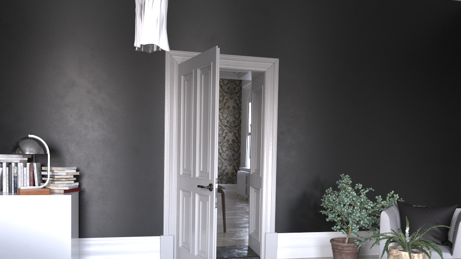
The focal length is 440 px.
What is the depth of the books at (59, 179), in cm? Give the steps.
Edge pixels: (42, 179), (76, 178)
Real span ≈ 36.5 cm
Apparent span = sqrt((76 - 42)^2 + (179 - 178)^2) = 34 px
Distance = focal length * real span / apparent span = 440 * 36.5 / 34 = 472.4 cm
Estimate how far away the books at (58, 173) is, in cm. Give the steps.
Edge pixels: (41, 173), (79, 173)
Real span ≈ 41.0 cm
Apparent span = 79 - 41 = 38 px
Distance = focal length * real span / apparent span = 440 * 41.0 / 38 = 474.7 cm
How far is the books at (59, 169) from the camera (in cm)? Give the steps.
Edge pixels: (41, 169), (76, 169)
Real span ≈ 37.3 cm
Apparent span = 76 - 41 = 35 px
Distance = focal length * real span / apparent span = 440 * 37.3 / 35 = 468.9 cm
